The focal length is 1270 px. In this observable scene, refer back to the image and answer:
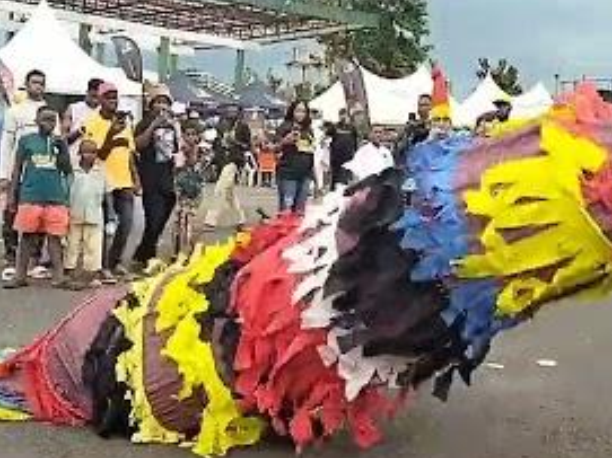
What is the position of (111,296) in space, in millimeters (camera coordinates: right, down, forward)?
(-788, 275, 5186)

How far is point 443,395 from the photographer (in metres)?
4.32

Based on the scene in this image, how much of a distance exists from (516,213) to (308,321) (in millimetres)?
937

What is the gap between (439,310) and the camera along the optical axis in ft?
13.5

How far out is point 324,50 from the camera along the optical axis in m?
37.1

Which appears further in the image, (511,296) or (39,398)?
(39,398)

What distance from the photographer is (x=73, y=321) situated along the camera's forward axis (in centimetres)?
521

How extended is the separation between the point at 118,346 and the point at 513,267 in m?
1.78

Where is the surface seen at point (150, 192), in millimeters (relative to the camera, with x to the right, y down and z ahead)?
(-1215, -283, 9943)

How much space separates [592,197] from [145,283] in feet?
6.73

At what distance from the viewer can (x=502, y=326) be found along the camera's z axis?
4121 millimetres

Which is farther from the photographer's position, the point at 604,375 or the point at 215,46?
the point at 215,46

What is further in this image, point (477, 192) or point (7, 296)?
point (7, 296)

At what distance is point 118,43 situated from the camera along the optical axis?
21.0 metres

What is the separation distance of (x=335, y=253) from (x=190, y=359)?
0.75 m

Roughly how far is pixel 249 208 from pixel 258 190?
22.2 feet

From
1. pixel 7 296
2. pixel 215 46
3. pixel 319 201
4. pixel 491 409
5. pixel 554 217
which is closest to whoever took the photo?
pixel 554 217

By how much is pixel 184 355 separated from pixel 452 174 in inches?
51.7

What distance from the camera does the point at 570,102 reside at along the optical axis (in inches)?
150

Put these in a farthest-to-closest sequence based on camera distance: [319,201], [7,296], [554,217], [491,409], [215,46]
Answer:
[215,46] > [7,296] > [491,409] > [319,201] > [554,217]

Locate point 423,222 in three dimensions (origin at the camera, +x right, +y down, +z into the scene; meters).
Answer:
(0.37, -0.02, 4.02)

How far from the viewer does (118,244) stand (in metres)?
10.1

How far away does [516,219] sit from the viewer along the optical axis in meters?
3.74
